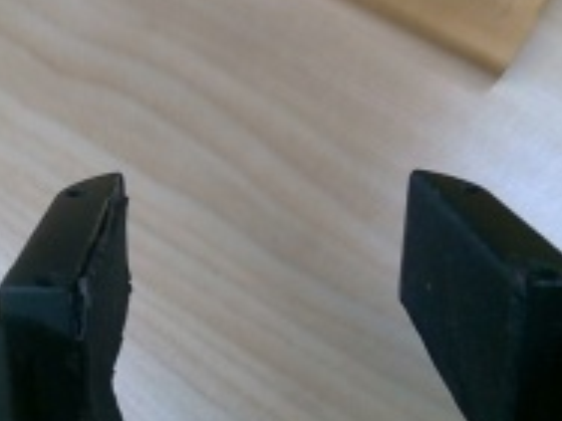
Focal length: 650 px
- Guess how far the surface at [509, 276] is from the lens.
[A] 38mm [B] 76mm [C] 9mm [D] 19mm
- B
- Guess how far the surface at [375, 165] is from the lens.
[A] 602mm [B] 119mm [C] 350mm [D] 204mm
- D
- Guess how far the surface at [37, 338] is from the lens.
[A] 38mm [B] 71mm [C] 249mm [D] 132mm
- B
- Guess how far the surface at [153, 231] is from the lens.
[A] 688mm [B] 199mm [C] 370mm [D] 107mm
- B
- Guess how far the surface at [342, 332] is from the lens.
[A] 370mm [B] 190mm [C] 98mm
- B
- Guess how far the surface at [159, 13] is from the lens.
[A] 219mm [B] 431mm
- A
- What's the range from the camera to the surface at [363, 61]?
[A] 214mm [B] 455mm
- A
